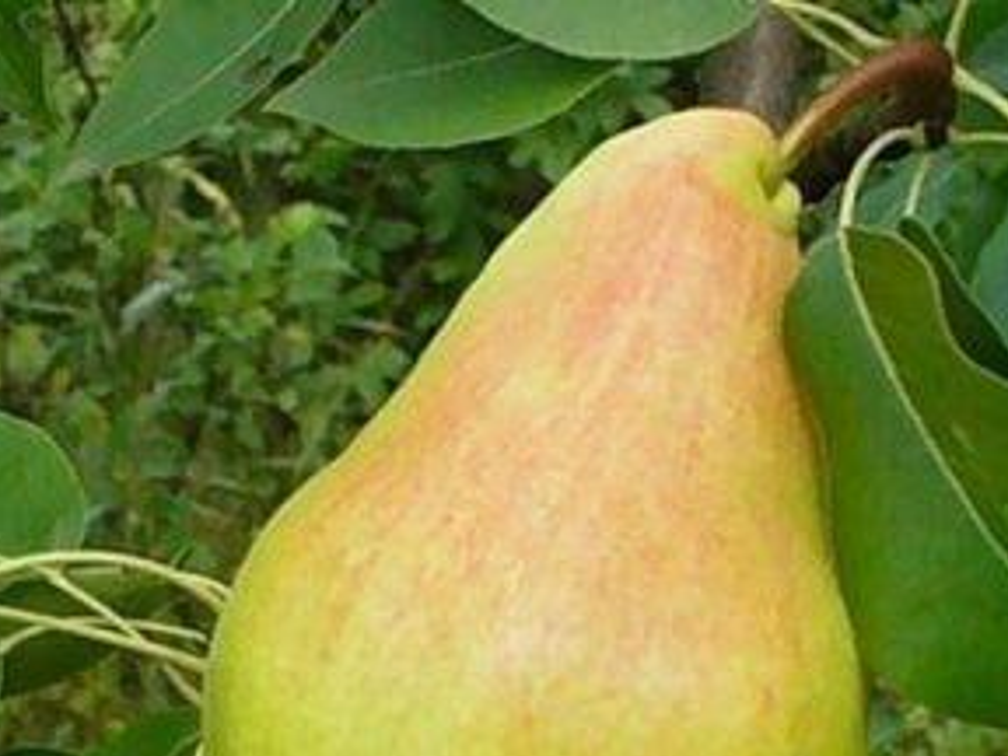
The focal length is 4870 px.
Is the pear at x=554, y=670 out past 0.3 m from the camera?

yes

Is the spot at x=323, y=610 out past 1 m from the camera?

no

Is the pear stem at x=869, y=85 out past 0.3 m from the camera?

yes

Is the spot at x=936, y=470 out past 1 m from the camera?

no

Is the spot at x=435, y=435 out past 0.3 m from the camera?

yes

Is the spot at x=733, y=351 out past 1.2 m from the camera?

no

